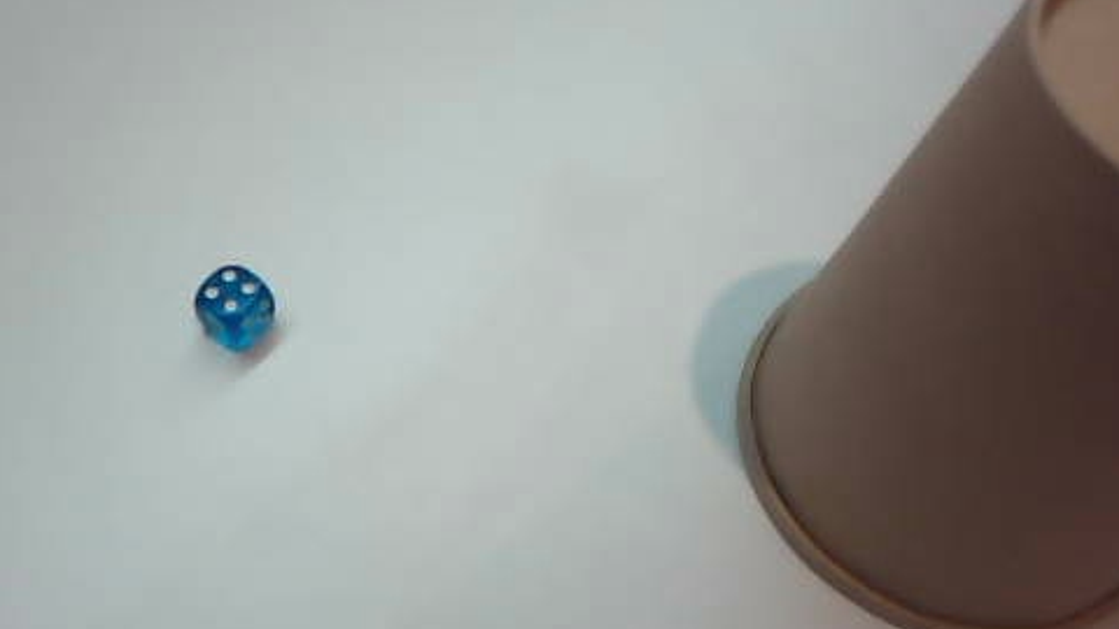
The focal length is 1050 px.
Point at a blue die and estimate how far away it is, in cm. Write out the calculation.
Pixel: (234, 301)
Edge pixels: (208, 334), (263, 279)
Span in pixels = sqrt((263 - 208)**2 + (334 - 279)**2) = 78 px
Real span ~ 1.5 cm
Distance = focal length * real span / span in pixels = 1050 * 1.5 / 78 = 20.2 cm
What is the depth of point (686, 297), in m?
0.214
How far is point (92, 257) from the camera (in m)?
0.220
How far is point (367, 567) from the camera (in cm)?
18.4
